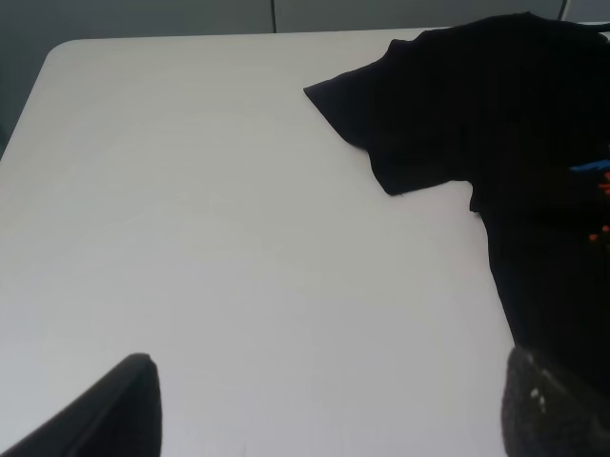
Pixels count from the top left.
In the real scene, the spot at pixel <176, 406> and the sleeve seen at <400, 105> are separated by 33.1 cm, point to point.
In this image, the depth of the spot at pixel <200, 437> is roughly 34.5 cm.
Measured from the camera, the spot at pixel <2, 426> is 34.9 cm away.
In this photo, of the spot at pixel <176, 406> and the sleeve seen at <400, 105>, the one closer to the camera is the spot at pixel <176, 406>.
